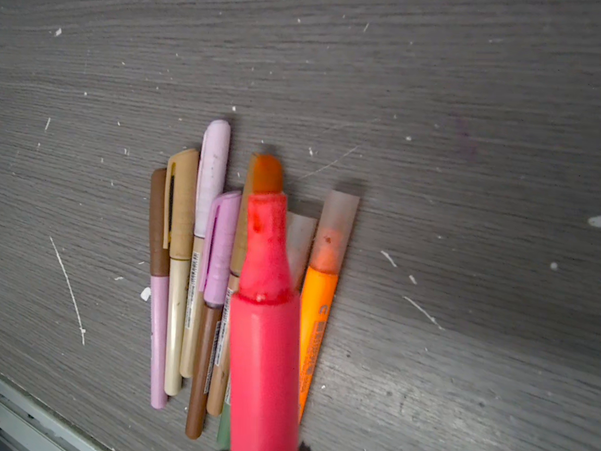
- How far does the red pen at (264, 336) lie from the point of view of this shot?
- 68 millimeters
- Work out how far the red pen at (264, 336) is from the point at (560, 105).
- 149 millimeters
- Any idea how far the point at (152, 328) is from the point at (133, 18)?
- 176 millimeters
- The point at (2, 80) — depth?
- 267 millimeters
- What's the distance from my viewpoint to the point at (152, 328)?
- 210 millimeters
